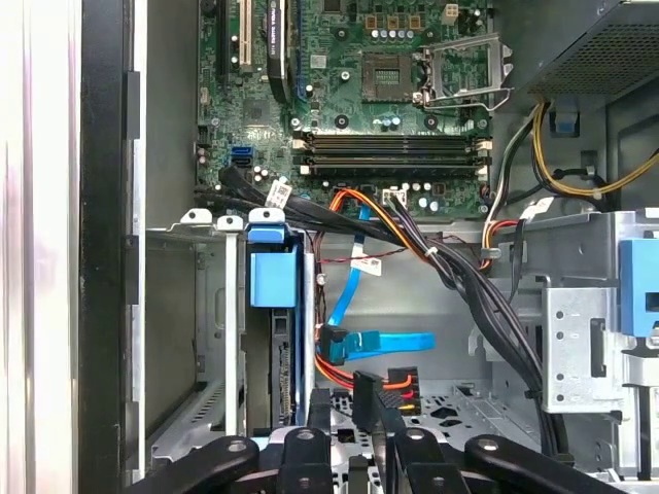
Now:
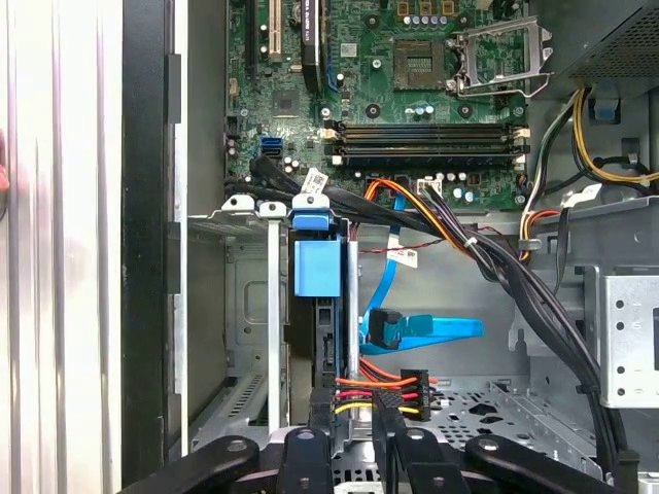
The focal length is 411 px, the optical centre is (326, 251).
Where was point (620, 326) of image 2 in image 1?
[560, 336]
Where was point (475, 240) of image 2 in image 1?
[435, 249]
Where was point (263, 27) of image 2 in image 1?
[233, 37]
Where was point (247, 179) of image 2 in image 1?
[217, 187]
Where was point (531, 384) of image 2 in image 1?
[493, 388]
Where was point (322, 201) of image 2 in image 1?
[278, 215]
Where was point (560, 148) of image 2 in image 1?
[522, 160]
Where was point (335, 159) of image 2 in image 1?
[303, 168]
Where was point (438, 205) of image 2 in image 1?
[401, 215]
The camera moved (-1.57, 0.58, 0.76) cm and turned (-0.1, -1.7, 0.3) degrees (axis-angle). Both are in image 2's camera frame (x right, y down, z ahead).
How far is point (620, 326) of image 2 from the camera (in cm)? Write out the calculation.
In image 1: (560, 336)
Lens distortion: small
Corrected for the turn = (560, 336) rotated by (0.1, 1.7, -0.3) degrees = (577, 335)
Disparity in x = 577 − 620 = -43 px
Pixels from centre = 577 − 326 = 251 px
Depth = (focal length × move right − pixels from centre × move ahead) ÷ disparity = (411 × (-1.57) − 251 × 0.76) ÷ (-43) = (-645.27 − 190.76) ÷ (-43) = -836.03 ÷ (-43) = 19.4 cm
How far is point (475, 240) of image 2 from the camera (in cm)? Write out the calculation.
In image 1: (435, 249)
Lens distortion: small
Corrected for the turn = (435, 249) rotated by (0.1, 1.7, -0.3) degrees = (448, 248)
Disparity in x = 448 − 475 = -27 px
Pixels from centre = 448 − 326 = 122 px
Depth = (focal length × move right − pixels from centre × move ahead) ÷ disparity = (411 × (-1.57) − 122 × 0.76) ÷ (-27) = (-645.27 − 92.72) ÷ (-27) = -737.99 ÷ (-27) = 27.3 cm
